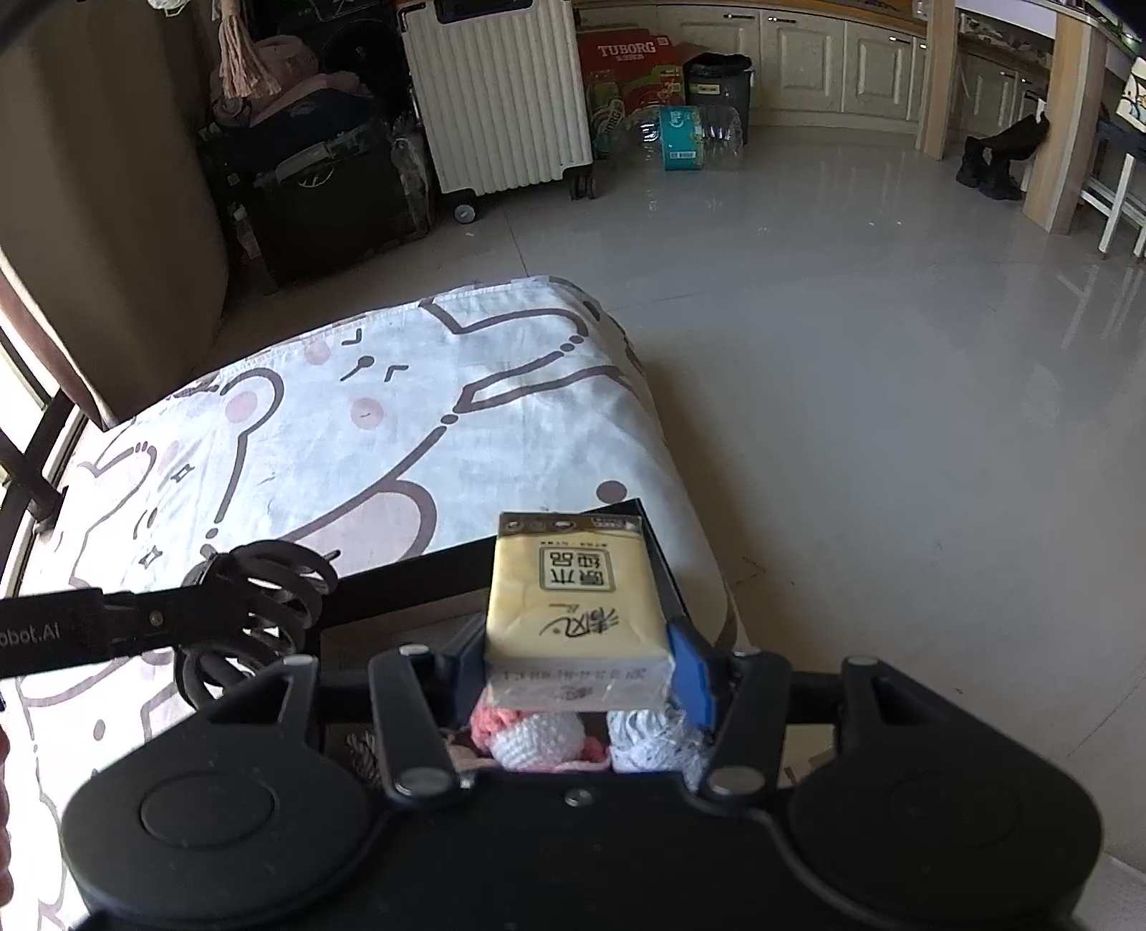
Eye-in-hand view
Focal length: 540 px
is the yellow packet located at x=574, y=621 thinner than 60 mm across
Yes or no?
yes
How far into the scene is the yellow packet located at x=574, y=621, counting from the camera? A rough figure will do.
130 mm
